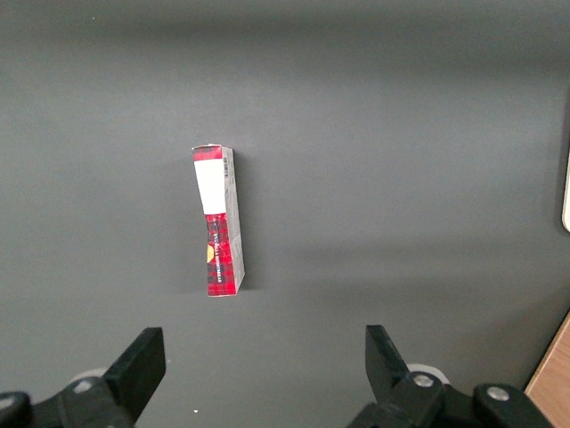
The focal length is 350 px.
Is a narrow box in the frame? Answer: Yes
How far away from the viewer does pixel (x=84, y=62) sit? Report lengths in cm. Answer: 50 cm
